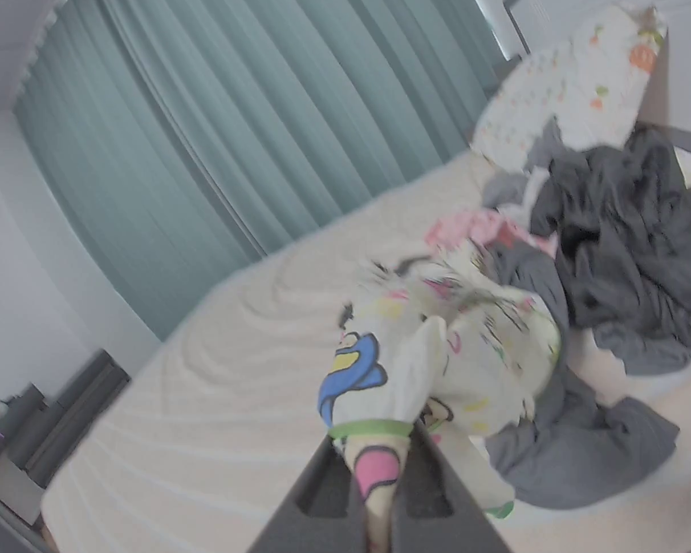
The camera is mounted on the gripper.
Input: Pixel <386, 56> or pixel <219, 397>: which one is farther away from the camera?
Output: Pixel <386, 56> is more distant.
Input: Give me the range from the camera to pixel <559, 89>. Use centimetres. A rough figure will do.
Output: 43 cm from the camera.
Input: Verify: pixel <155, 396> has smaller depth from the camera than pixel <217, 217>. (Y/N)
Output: Y
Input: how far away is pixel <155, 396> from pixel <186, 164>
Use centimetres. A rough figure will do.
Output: approx 136 cm
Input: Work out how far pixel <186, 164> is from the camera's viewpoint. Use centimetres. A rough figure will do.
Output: That's 160 cm.
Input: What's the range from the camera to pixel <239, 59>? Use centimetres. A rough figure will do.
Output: The depth is 124 cm.
